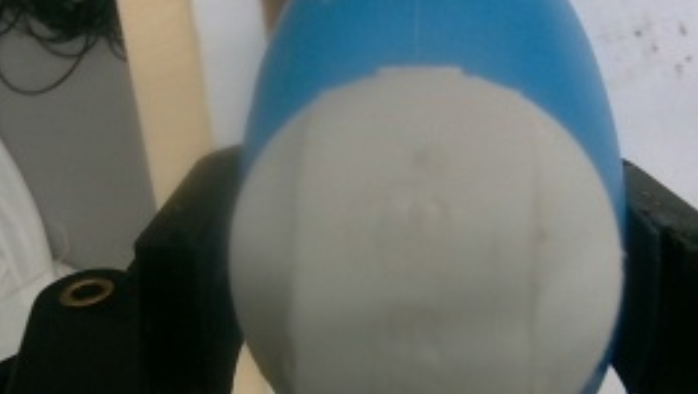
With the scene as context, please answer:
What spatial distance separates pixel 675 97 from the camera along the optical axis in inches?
16.83

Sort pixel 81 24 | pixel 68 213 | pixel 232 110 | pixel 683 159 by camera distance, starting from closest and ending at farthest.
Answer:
pixel 683 159
pixel 232 110
pixel 81 24
pixel 68 213

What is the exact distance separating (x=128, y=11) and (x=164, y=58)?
64mm

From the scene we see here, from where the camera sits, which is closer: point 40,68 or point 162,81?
point 162,81

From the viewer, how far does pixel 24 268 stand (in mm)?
1327

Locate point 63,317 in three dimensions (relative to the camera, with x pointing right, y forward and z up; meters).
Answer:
(-0.034, 0.068, -0.014)

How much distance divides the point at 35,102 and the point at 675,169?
139.8 centimetres

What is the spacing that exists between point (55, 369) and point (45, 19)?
1.460 metres

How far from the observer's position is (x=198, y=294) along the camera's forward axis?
0.244ft

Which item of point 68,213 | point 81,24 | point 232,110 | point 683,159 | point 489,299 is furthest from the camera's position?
point 68,213

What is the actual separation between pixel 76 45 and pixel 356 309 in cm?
147.1

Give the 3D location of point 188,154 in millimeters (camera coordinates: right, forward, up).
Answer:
(-156, 546, 42)

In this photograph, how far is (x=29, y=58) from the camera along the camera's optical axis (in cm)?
135.6

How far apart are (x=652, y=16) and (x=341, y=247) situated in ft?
1.514

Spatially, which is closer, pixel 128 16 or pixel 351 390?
pixel 351 390

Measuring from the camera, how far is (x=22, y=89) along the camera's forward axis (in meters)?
1.369

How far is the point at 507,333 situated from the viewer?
5.8 centimetres

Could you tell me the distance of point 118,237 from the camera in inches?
52.54

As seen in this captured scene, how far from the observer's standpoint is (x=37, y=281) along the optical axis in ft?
4.325

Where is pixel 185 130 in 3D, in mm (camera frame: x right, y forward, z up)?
(-159, 546, 65)

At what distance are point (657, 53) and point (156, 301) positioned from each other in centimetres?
45.9

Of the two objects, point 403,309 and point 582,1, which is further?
point 582,1

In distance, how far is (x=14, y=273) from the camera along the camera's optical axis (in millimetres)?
1317
